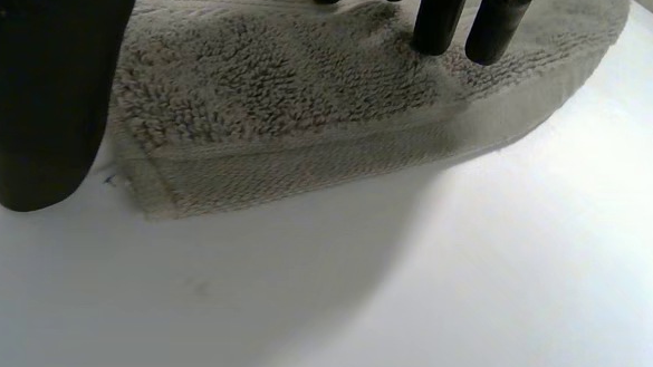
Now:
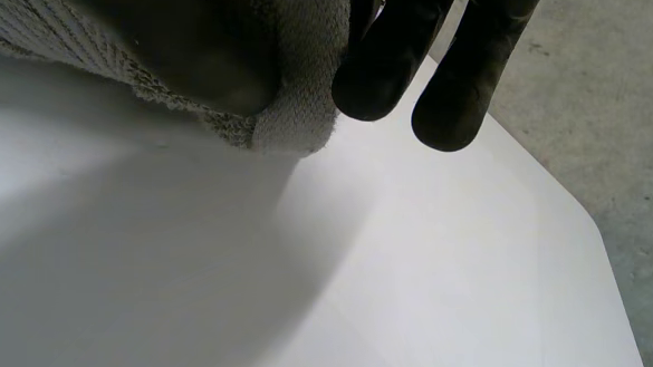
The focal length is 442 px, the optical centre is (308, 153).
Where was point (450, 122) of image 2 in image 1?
moved
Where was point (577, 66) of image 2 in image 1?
out of view
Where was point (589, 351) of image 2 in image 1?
out of view
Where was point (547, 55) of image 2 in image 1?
out of view
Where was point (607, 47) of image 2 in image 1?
out of view
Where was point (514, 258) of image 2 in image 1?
out of view
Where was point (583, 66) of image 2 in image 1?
out of view
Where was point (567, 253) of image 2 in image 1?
out of view
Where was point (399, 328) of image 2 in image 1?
out of view
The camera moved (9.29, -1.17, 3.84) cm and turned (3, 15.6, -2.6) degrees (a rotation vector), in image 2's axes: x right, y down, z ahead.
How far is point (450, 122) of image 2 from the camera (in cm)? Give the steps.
Same point in image 1: it moved, so can't triangulate
Depth by eye ≈ 11.1 cm
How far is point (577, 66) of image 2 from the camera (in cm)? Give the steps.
Same point in image 1: out of view, so can't triangulate
Depth by eye ≈ 58.9 cm
